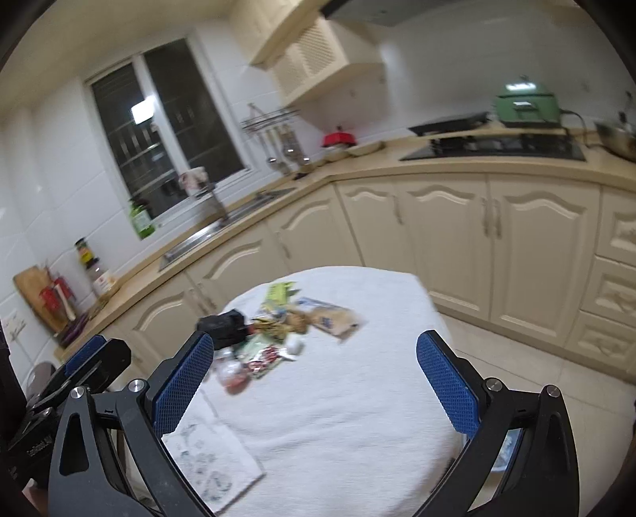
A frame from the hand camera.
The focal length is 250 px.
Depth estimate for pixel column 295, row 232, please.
111.5 centimetres
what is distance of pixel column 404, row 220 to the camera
95.9 centimetres
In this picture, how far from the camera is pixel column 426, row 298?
32.9 centimetres
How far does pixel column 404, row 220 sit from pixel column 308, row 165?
87.1 centimetres
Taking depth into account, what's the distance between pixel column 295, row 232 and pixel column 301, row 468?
99.1 centimetres
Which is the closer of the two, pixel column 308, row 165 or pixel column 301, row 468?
pixel column 301, row 468
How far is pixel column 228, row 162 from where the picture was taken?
143.8 centimetres
